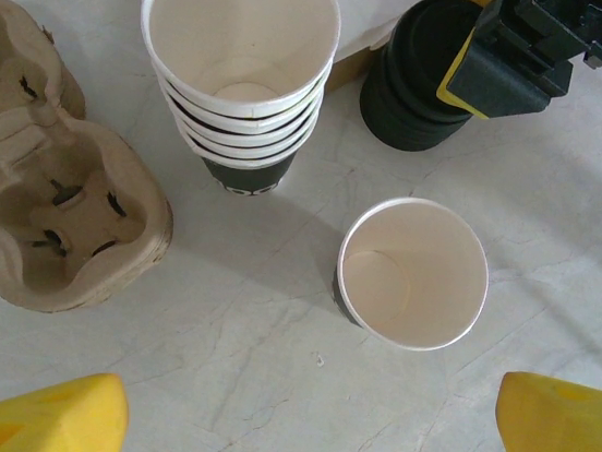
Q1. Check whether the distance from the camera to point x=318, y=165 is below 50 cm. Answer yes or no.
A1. yes

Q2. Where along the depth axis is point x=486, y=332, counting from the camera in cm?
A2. 34.9 cm

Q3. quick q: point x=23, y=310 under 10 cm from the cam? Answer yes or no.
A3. no

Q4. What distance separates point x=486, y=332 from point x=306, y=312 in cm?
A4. 15.1 cm

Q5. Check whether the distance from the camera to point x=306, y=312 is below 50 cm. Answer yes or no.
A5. yes

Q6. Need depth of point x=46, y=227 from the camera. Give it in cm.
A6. 29.5 cm

